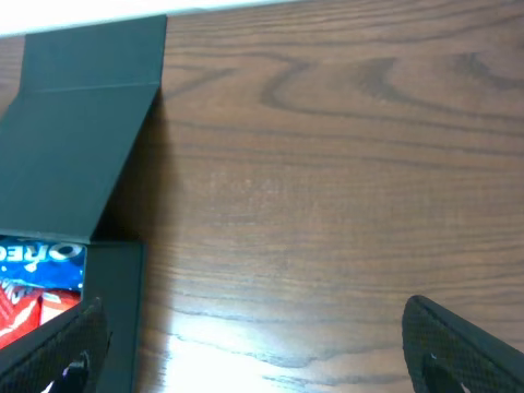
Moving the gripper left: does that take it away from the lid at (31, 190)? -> no
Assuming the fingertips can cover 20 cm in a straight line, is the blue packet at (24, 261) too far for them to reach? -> yes
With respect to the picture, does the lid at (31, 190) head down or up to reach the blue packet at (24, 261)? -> down
